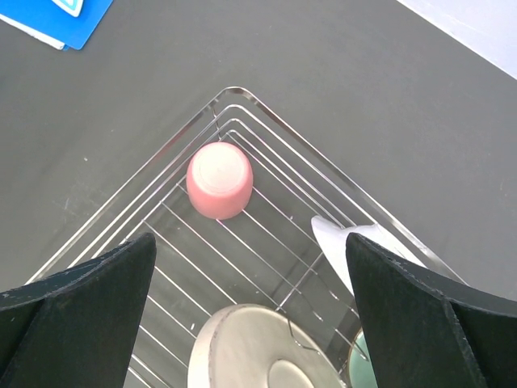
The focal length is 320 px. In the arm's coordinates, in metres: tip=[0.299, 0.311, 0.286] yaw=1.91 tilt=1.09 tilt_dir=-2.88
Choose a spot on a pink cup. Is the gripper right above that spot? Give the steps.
Pink cup: pixel (220, 174)
Going straight down, the gripper lands at: (222, 255)
Offset right in the picture ≈ -0.012 m
Offset up in the picture ≈ 0.069 m
Picture right, in the arm's axes = (cos(yaw), sin(yaw)) = (cos(1.91), sin(1.91)) = (-0.333, 0.943)
Picture up, in the arm's axes = (-sin(yaw), cos(yaw)) = (-0.943, -0.333)
Move = offset right × picture right + offset up × picture up = -0.012 × (-0.333, 0.943) + 0.069 × (-0.943, -0.333) = (-0.061, -0.034) m
Target = tip + move = (0.299, 0.311) + (-0.061, -0.034) = (0.238, 0.277) m
Length of the move = √((-0.061)² + (-0.034)²) = 0.070 m
Lined up (within 0.02 m)? 0.070 ≥ 0.02, so no
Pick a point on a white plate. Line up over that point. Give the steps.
White plate: pixel (245, 347)
Going straight down, the gripper lands at: (222, 255)
Offset right in the picture ≈ 0.017 m
Offset up in the picture ≈ -0.085 m
Picture right, in the arm's axes = (cos(yaw), sin(yaw)) = (cos(1.91), sin(1.91)) = (-0.333, 0.943)
Picture up, in the arm's axes = (-sin(yaw), cos(yaw)) = (-0.943, -0.333)
Move = offset right × picture right + offset up × picture up = 0.017 × (-0.333, 0.943) + (-0.085) × (-0.943, -0.333) = (0.074, 0.044) m
Target = tip + move = (0.299, 0.311) + (0.074, 0.044) = (0.373, 0.355) m
Length of the move = √(0.074² + 0.044²) = 0.086 m
Lined up before the move (within 0.02 m)? 0.086 ≥ 0.02, so no
